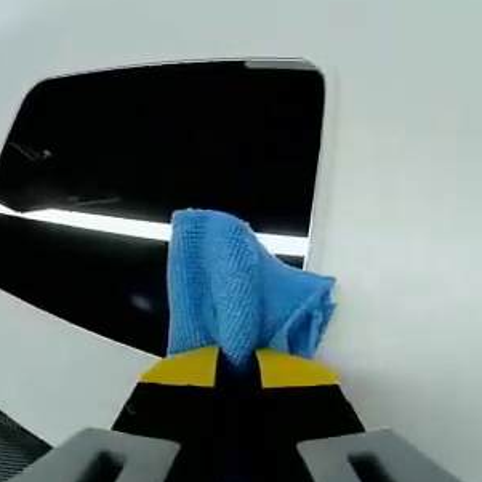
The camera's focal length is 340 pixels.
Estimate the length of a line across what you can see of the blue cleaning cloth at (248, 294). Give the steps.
True size ≈ 6.0 cm
Edges: (167, 287), (333, 303)
Apparent size = sqrt((333 - 167)^2 + (303 - 287)^2) = 167 px
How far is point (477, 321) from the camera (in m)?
0.104
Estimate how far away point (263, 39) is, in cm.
18.5
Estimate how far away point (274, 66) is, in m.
0.169
